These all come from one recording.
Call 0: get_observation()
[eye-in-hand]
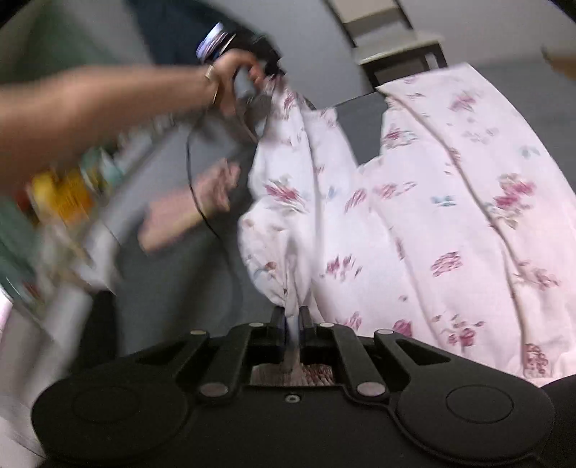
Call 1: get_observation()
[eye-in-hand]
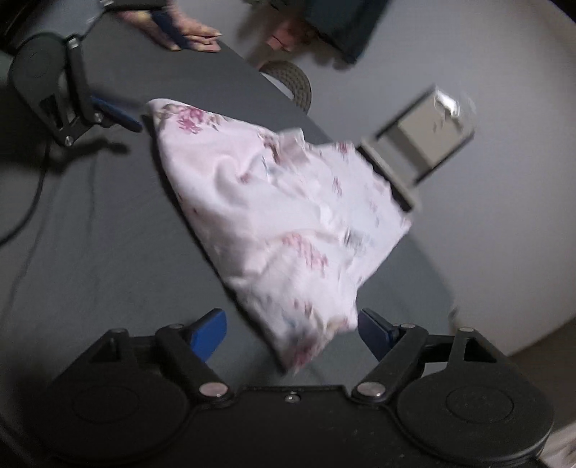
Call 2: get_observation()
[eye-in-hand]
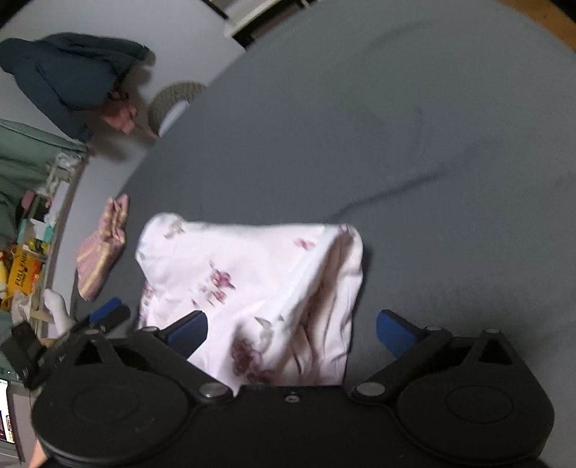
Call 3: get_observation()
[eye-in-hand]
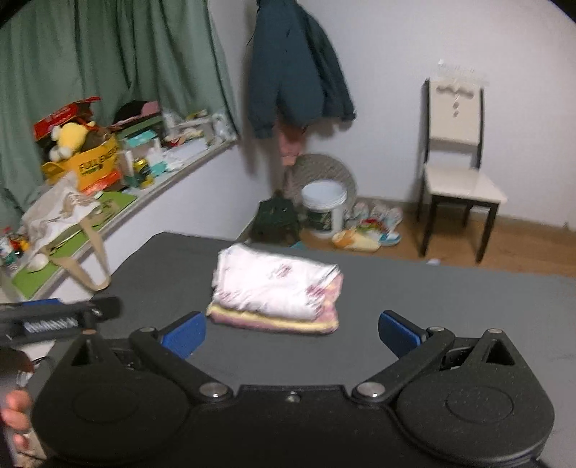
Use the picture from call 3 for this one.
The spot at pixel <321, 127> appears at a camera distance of 158 centimetres.
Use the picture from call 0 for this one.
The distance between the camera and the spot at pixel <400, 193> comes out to 34 centimetres.
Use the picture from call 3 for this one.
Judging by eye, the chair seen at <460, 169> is 127 centimetres from the camera.
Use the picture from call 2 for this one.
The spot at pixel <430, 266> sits 14 centimetres from the camera.
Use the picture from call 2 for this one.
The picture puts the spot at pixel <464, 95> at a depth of 15 centimetres.
